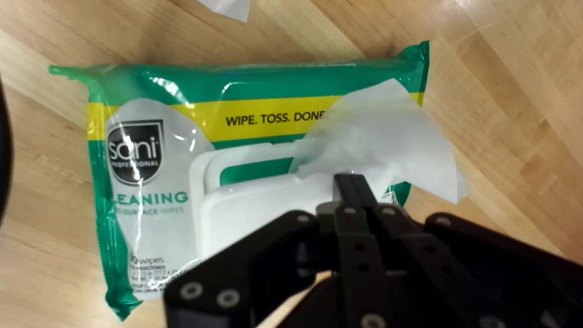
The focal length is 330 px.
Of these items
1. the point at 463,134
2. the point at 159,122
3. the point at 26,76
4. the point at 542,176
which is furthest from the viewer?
the point at 542,176

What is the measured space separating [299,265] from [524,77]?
29.7 cm

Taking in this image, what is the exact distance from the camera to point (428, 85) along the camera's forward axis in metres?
0.28

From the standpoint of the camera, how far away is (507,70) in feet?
0.97

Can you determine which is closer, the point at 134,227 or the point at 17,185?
the point at 134,227

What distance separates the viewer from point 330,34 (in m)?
0.24

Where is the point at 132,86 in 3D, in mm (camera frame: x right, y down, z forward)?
(-83, -40, 173)

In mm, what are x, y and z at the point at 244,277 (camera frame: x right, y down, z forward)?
(-13, 31, 91)

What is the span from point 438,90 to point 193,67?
0.664ft

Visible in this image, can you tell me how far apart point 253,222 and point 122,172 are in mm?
75

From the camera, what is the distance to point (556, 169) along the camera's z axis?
1.160ft

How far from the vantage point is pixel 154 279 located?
0.655 ft

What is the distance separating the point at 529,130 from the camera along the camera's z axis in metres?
0.33

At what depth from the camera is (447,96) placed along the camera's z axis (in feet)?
0.94

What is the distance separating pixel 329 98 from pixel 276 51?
60 millimetres

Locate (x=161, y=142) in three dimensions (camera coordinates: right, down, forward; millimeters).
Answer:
(-70, -12, 177)

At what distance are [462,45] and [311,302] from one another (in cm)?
26.7

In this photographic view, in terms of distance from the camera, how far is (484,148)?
31.6cm

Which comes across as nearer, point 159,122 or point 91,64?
point 159,122

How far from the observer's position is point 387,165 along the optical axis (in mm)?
191

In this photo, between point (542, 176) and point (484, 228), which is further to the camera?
point (542, 176)

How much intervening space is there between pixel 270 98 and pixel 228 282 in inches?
4.93

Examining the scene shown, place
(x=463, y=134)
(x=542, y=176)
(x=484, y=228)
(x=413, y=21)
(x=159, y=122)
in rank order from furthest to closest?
(x=542, y=176), (x=463, y=134), (x=413, y=21), (x=159, y=122), (x=484, y=228)
